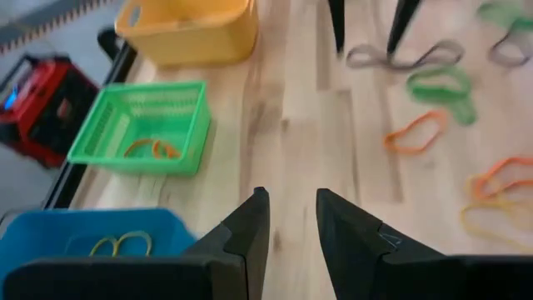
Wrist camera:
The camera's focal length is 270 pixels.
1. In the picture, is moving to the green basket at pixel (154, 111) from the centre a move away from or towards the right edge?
away from
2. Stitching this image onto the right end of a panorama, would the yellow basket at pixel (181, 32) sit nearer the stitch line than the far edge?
yes
